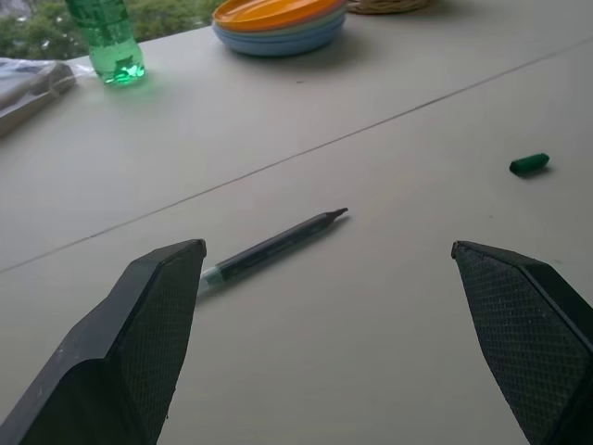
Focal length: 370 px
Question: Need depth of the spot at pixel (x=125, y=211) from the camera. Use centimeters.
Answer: Roughly 27.6cm.

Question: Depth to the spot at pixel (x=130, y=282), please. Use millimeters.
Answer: Roughly 71mm.

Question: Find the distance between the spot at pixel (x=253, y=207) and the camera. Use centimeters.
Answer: Roughly 27.0cm.

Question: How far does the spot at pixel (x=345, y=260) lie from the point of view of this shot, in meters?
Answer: Roughly 0.232m.

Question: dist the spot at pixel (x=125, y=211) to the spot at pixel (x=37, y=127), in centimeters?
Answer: Roughly 21.2cm.

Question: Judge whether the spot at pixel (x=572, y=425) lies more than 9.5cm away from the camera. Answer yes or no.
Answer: No.

